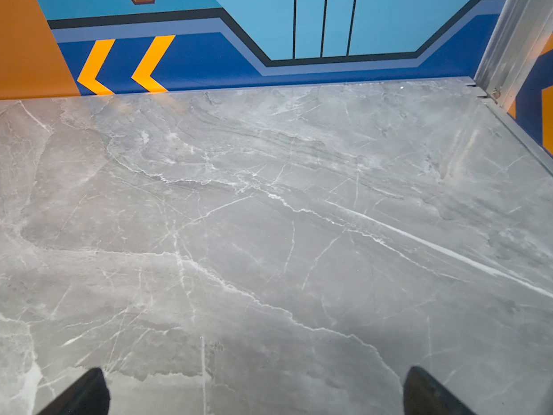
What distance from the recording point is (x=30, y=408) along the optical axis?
151 mm

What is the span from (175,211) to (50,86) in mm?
355

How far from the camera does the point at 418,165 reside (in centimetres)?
28.4

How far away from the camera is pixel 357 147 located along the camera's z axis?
304mm

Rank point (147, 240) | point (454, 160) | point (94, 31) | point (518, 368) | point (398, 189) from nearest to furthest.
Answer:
point (518, 368) → point (147, 240) → point (398, 189) → point (454, 160) → point (94, 31)

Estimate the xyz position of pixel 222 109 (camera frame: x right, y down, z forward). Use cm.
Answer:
(-6.7, -11.2, 36.2)

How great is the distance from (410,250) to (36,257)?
0.282 m

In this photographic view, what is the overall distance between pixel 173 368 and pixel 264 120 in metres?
0.255

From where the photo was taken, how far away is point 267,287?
0.661 feet

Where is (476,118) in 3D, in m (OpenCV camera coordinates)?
(0.211, -0.088, 0.335)

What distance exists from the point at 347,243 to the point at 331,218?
0.084 feet

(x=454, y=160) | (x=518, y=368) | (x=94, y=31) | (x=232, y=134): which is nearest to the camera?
(x=518, y=368)

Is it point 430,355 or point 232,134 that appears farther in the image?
point 232,134

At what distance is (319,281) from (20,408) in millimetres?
185

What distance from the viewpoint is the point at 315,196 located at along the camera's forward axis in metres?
0.260

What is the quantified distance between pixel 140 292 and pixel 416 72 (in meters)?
0.439

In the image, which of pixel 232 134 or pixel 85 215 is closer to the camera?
pixel 85 215

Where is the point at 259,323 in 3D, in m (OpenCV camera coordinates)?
(-0.011, 0.067, 0.185)

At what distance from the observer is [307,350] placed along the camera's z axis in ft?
0.573

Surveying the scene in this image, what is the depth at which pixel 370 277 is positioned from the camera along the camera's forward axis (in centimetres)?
20.7

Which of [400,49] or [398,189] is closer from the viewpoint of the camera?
[398,189]

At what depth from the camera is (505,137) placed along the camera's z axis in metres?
0.311

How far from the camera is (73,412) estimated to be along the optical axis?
7.3 centimetres
